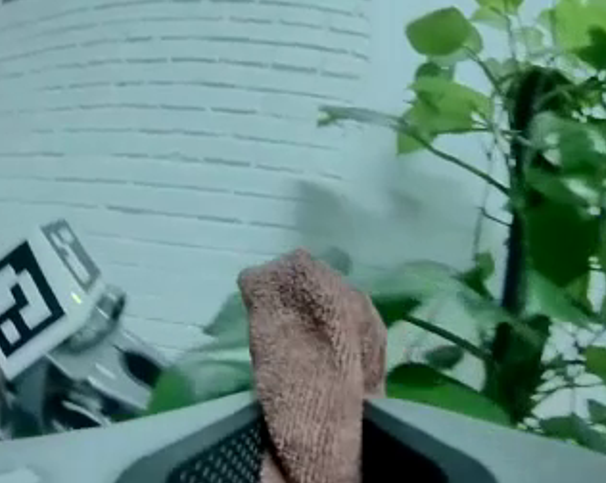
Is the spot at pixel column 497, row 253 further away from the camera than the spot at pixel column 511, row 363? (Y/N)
Y
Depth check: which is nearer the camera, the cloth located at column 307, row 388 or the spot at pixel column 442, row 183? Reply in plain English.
Of the cloth located at column 307, row 388 and the spot at pixel column 442, row 183, nearest the camera position is the cloth located at column 307, row 388.
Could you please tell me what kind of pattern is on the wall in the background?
A brick pattern
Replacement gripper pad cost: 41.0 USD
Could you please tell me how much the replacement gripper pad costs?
41.0 USD
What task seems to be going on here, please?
Picking up or moving a cloth
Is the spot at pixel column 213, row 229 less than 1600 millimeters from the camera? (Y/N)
Y
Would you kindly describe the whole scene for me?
A brown, textured cloth is held up in front of the camera, with dark gripper parts at the bottom edge. Behind it are a pale brick-patterned wall and a leafy green plant on the right. On the left is a white object with black-and-white square markers, next to some blurry grey and black equipment.
